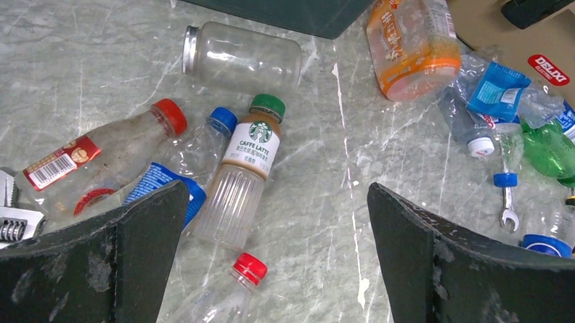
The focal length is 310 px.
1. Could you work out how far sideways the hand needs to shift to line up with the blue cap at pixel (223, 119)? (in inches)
Relative to the jaws, the side-to-side position of the blue cap at pixel (223, 119) is 3 in left.
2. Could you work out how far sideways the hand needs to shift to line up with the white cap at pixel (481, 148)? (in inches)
Relative to the jaws, the side-to-side position of the white cap at pixel (481, 148) is 11 in right.
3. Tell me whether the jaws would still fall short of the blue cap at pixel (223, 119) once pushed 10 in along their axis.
No
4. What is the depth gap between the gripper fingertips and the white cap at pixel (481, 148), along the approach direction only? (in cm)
Depth-wise, along the approach, the white cap at pixel (481, 148) lies in front of the fingers by 21 cm.
